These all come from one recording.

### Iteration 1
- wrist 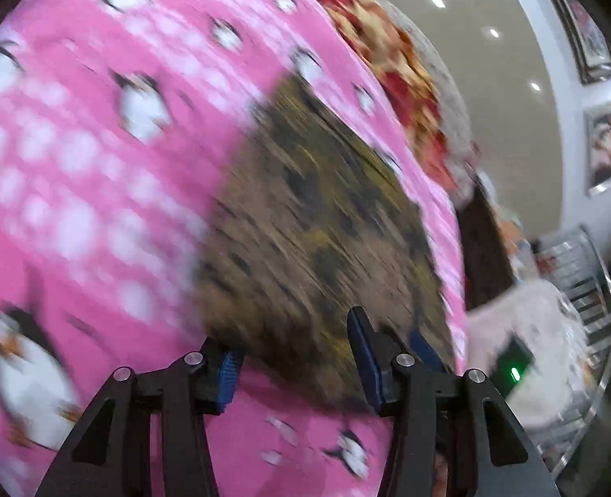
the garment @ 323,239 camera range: 6.2in
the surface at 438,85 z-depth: 30.4in
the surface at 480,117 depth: 39.7in

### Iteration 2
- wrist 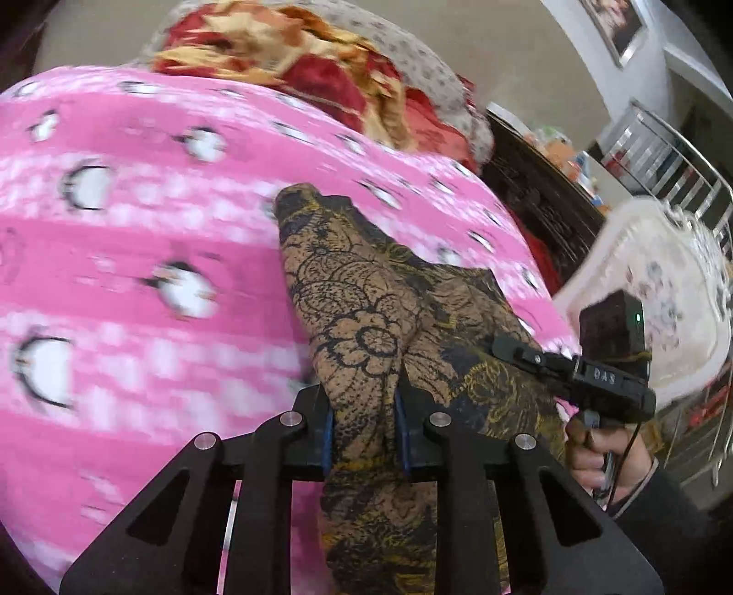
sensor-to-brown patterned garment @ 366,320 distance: 4.8in
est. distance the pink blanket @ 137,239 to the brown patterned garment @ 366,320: 6.6in
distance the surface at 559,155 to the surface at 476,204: 49.3in
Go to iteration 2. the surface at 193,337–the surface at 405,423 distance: 5.0in
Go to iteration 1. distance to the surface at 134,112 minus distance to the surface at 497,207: -48.3in
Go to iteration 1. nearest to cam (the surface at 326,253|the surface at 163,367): The surface at 163,367
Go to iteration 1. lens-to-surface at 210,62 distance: 5.5in
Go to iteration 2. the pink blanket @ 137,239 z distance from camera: 5.7in
